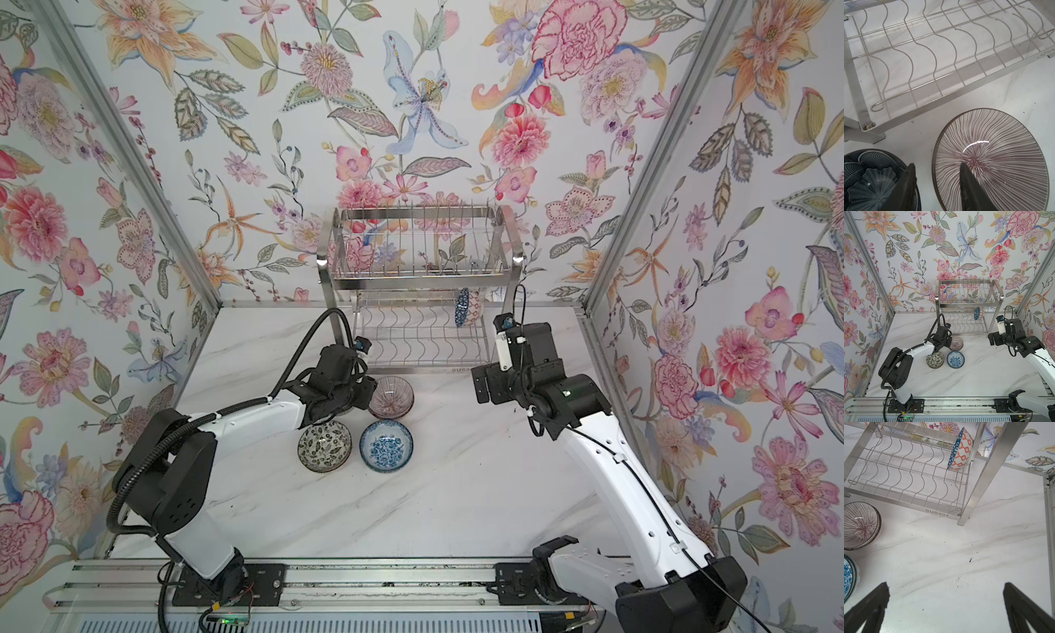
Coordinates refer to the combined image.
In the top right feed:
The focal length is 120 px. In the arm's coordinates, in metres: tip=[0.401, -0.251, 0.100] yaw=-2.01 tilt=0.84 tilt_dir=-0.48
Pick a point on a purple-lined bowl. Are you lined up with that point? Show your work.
Purple-lined bowl: at (999, 155)
Where the gripper would land if it went straight down: (935, 167)
Error right in the image ≈ 0.090 m
Error up in the image ≈ 0.009 m
Image right, in the arm's axes = (cos(yaw), sin(yaw)) = (cos(-2.01), sin(-2.01)) = (-0.425, -0.905)
Image up, in the arm's axes = (-sin(yaw), cos(yaw)) = (0.905, -0.425)
Move = error right * image right + error up * image up = 0.090 * (-0.425, -0.905) + 0.009 * (0.905, -0.425) = (-0.030, -0.085) m
Goal = tip + move = (0.401, -0.251) + (-0.030, -0.085) = (0.371, -0.336) m
Distance to move = sqrt((-0.030)^2 + (-0.085)^2) = 0.090 m
Lined up (within 0.02 m)? 0.090 >= 0.02, so no
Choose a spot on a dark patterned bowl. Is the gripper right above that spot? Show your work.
Dark patterned bowl: at (858, 182)
Where the gripper would land if it went straight down: (935, 167)
Error right in the image ≈ -0.095 m
Error up in the image ≈ -0.019 m
Image right, in the arm's axes = (cos(yaw), sin(yaw)) = (cos(-2.01), sin(-2.01)) = (-0.425, -0.905)
Image up, in the arm's axes = (-sin(yaw), cos(yaw)) = (0.905, -0.425)
Move = error right * image right + error up * image up = -0.095 * (-0.425, -0.905) + (-0.019) * (0.905, -0.425) = (0.023, 0.094) m
Goal = tip + move = (0.401, -0.251) + (0.023, 0.094) = (0.424, -0.157) m
Distance to move = sqrt(0.023^2 + 0.094^2) = 0.097 m
Lined up (within 0.02 m)? 0.097 >= 0.02, so no
